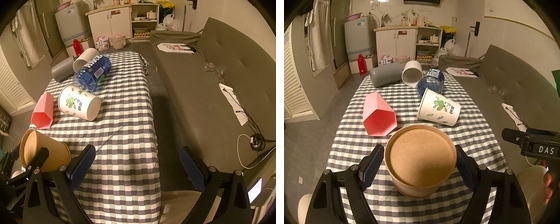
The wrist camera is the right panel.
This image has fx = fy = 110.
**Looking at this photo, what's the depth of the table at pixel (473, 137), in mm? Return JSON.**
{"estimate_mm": 213}

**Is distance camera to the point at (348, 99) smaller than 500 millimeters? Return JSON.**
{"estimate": false}

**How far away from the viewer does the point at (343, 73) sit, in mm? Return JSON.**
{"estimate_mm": 1354}

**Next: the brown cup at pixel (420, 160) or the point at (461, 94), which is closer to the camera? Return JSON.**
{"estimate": "brown cup at pixel (420, 160)"}

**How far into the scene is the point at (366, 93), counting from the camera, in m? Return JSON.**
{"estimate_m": 0.314}

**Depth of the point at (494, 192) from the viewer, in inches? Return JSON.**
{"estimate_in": 4.9}

